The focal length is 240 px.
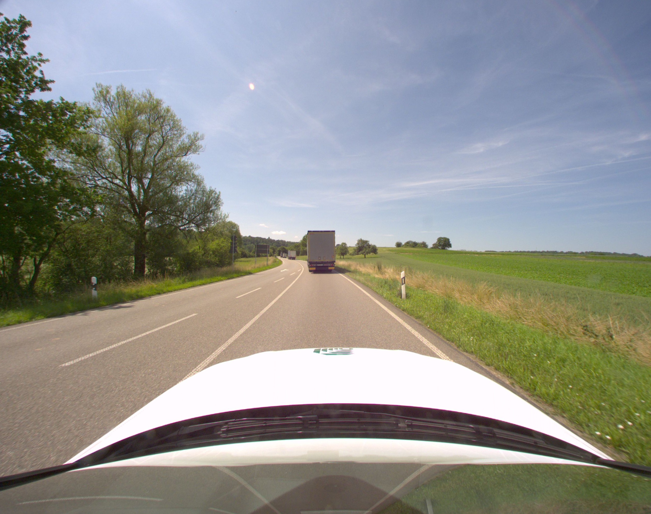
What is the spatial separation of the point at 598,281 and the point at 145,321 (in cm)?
3345

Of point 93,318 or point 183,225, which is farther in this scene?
point 183,225

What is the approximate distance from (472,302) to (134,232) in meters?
23.7

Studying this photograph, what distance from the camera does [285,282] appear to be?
14.8 metres

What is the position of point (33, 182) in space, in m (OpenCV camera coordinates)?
(-11.76, -2.87, 9.64)

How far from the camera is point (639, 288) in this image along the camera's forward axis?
56.5 ft

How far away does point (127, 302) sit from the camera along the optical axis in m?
9.16

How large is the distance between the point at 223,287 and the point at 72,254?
10395 mm

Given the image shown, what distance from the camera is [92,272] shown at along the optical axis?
14.6m

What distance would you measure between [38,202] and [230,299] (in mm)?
8364

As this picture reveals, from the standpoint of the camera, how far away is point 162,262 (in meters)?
22.6

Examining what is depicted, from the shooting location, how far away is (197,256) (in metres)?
28.4

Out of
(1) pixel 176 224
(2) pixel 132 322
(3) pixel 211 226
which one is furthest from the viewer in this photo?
(3) pixel 211 226

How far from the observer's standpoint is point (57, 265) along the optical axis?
555 inches

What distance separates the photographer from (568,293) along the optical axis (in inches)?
545

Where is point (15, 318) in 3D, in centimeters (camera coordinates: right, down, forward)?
(-824, 163, 638)

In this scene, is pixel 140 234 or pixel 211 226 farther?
pixel 211 226

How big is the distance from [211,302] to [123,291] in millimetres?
6786

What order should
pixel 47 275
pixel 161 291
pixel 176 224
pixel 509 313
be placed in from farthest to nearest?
pixel 176 224
pixel 47 275
pixel 161 291
pixel 509 313

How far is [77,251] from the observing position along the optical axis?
48.1 feet

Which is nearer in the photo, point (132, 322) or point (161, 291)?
point (132, 322)

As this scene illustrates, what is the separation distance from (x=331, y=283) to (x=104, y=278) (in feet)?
51.2

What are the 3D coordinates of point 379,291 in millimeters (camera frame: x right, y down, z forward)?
(2040, 1471, 10005)
